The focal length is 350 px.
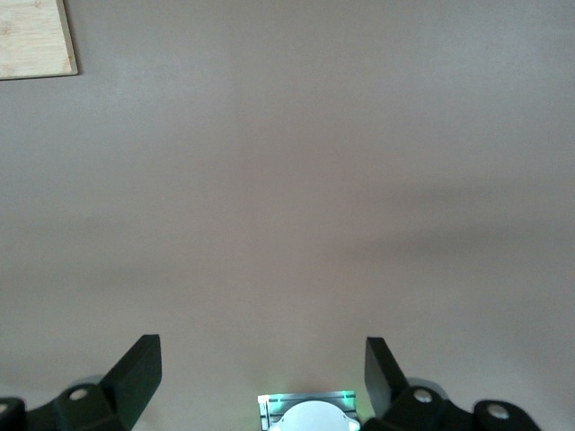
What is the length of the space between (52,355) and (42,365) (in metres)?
0.034

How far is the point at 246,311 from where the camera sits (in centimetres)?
64.6

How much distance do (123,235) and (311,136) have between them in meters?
0.368

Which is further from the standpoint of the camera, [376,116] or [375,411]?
[376,116]

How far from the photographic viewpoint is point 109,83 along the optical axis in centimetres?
53.9

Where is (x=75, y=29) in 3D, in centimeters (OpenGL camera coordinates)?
(-32.2, 28.3, -51.9)

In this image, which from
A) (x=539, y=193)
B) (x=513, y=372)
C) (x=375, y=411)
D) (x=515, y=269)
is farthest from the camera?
(x=513, y=372)

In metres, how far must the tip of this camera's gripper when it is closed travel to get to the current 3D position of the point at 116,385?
0.069

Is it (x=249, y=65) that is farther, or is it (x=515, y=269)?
(x=515, y=269)

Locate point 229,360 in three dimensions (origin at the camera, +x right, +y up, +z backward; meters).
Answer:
(-0.118, -0.281, -0.677)

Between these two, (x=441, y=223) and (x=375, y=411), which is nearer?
(x=375, y=411)

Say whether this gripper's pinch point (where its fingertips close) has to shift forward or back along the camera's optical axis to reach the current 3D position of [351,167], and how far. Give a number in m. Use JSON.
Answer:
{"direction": "forward", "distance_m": 0.407}

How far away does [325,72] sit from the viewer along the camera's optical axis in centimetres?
53.1

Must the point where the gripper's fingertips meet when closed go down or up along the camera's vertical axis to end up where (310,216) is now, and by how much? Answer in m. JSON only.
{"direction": "up", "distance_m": 0.060}

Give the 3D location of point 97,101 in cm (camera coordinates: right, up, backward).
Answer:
(-30.5, 18.2, -54.6)

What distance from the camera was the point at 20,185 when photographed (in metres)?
0.585

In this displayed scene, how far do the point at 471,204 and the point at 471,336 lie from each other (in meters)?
0.261

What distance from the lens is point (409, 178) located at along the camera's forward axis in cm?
57.4

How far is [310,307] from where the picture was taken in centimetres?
64.2

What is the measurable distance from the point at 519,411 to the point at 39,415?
138 millimetres

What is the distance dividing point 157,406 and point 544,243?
0.802m

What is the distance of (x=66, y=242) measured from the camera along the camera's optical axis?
61.3 centimetres

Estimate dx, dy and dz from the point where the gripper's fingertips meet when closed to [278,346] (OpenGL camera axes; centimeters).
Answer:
(-1.2, -18.9, -50.3)

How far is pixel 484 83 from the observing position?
0.533 metres

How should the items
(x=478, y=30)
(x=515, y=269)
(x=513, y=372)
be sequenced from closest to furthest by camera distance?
(x=478, y=30), (x=515, y=269), (x=513, y=372)

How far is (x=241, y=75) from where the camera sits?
53.4 centimetres

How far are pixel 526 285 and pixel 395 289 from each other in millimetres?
239
